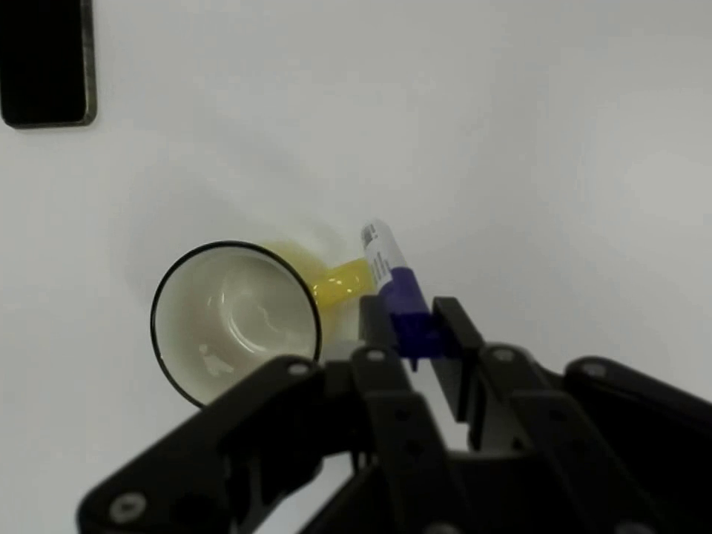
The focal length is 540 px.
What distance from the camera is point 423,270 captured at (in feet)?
1.165

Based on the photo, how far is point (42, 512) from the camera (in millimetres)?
421

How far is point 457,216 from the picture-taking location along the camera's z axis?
348 millimetres

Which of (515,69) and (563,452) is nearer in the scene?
(563,452)

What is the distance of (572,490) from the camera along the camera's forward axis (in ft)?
0.263

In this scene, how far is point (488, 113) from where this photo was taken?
0.338 meters

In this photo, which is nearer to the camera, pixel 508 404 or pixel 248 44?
pixel 508 404

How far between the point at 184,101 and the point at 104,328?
176mm

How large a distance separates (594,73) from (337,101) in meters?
0.151

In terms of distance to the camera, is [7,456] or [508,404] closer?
[508,404]

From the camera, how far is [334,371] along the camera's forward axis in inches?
5.07

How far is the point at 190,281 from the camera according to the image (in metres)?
0.291

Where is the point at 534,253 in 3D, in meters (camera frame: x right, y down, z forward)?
(0.109, -0.008, 0.344)

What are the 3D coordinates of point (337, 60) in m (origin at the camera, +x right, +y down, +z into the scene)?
(-0.012, -0.131, 0.347)

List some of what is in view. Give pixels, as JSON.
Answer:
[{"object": "pen", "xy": [387, 248]}]

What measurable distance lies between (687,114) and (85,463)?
0.472 m

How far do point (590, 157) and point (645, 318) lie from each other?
102mm

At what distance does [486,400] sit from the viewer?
12.1 cm
